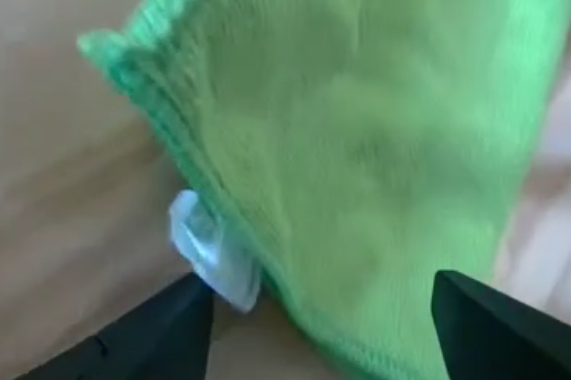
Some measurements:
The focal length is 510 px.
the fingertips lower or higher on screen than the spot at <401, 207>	lower
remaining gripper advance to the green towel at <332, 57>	4.0 centimeters
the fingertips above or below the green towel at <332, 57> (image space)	below
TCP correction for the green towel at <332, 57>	0.2 centimeters to the right / 4.7 centimeters up
